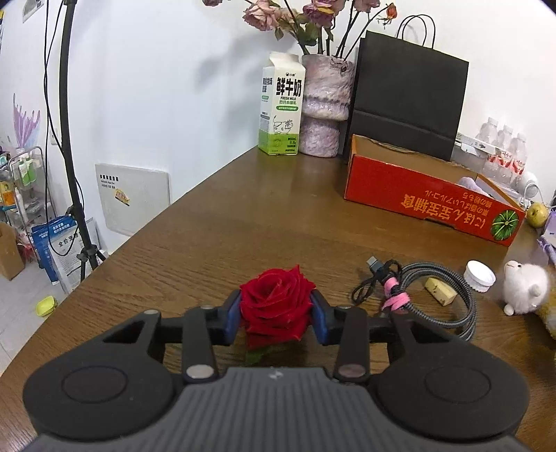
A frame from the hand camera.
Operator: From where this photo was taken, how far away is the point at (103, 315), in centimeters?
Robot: 15.5 cm
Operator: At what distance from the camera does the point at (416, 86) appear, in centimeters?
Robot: 43.9 cm
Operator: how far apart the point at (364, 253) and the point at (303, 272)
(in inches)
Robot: 3.1 in
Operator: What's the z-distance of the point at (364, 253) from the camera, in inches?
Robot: 10.3 in
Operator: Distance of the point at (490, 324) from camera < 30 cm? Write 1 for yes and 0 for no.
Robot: 1
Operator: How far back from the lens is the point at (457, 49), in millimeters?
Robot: 425 mm
